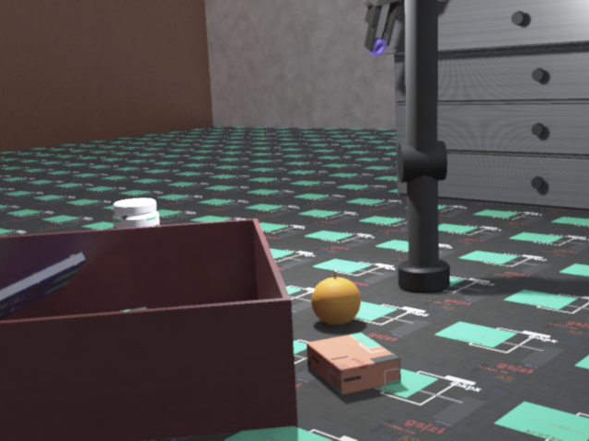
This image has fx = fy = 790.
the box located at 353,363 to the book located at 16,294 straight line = 34.7 centimetres.
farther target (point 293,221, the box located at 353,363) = Point 293,221.
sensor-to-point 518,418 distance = 71.7 centimetres.
